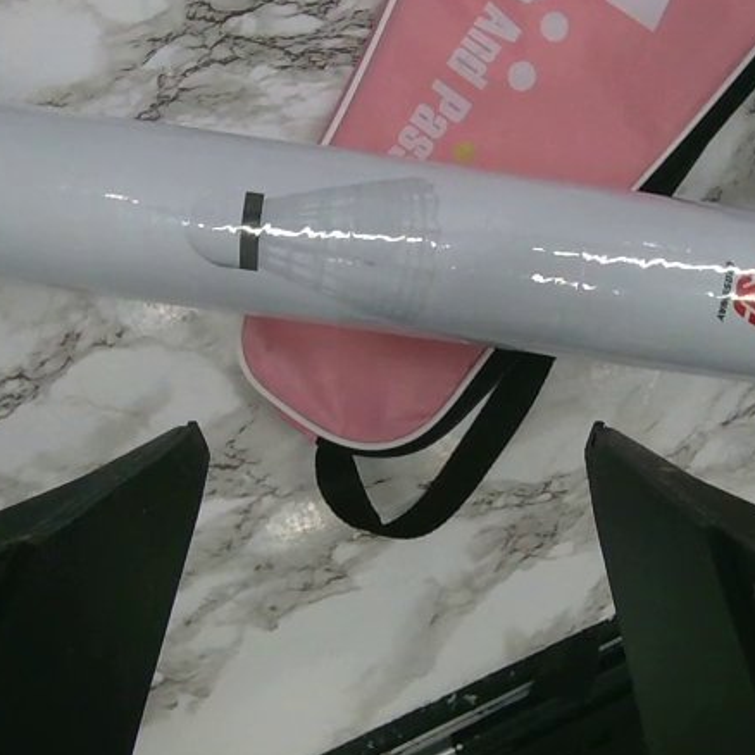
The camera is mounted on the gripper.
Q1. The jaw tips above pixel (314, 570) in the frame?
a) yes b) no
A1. a) yes

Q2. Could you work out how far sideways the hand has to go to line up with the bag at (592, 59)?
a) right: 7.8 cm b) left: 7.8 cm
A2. a) right: 7.8 cm

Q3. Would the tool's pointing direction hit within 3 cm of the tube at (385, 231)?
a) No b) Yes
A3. b) Yes

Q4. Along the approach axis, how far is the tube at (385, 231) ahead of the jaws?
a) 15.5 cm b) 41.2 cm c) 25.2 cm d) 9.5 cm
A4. d) 9.5 cm

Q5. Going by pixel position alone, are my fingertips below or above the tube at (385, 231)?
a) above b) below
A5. b) below

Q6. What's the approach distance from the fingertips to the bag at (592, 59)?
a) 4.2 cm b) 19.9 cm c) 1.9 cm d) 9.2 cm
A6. b) 19.9 cm

